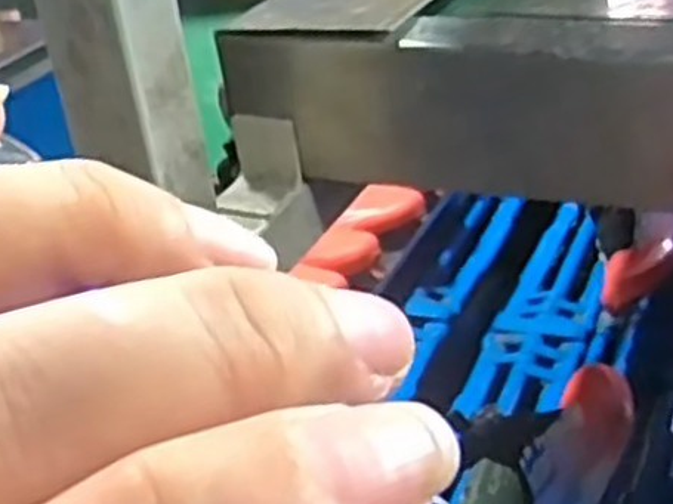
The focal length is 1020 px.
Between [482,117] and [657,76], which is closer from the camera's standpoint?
[657,76]

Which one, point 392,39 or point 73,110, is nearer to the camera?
point 73,110

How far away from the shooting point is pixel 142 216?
0.355ft

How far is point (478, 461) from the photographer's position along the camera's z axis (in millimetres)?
752

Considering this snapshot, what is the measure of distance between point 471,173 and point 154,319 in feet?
1.446

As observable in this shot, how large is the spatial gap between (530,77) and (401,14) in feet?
0.265

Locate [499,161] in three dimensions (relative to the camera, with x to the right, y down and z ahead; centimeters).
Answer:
(8.2, -4.5, 50.4)

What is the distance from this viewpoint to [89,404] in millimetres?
79

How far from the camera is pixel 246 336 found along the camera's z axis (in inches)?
3.41

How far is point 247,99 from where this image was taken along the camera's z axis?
54.1cm

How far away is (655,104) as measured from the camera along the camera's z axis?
0.447 meters

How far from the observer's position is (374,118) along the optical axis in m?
0.514

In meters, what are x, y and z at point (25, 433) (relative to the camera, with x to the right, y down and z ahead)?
(-0.023, 0.013, 0.077)

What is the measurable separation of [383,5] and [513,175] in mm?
112

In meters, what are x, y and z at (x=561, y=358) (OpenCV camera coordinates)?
(0.212, 0.100, 0.945)

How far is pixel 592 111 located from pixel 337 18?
0.140m

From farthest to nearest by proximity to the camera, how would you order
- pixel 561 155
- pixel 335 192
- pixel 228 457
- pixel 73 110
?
pixel 335 192
pixel 561 155
pixel 73 110
pixel 228 457

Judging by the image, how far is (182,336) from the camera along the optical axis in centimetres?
8.4

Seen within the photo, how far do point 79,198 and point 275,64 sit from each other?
427 millimetres

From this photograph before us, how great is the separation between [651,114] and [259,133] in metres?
0.205

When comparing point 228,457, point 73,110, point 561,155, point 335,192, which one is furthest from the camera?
point 335,192

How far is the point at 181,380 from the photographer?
0.083m
